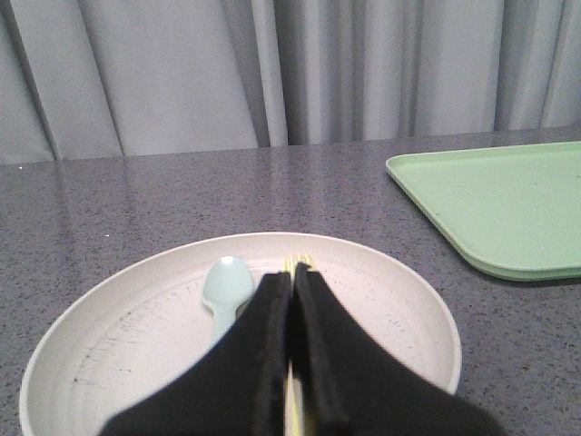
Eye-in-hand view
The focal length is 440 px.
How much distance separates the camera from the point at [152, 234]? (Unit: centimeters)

About 38.9 cm from the camera.

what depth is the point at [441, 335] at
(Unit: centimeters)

Roughly 21.4 cm from the viewpoint.

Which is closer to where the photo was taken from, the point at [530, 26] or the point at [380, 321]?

The point at [380, 321] is in front.

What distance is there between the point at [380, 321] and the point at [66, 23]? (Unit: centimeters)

Straight line: 53.4 cm.

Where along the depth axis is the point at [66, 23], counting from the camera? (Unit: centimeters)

Estimated at 55.9 cm.

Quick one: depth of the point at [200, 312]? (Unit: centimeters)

Roughly 27.2 cm from the viewpoint.

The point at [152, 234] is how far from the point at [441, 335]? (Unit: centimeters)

They're about 26.2 cm apart.

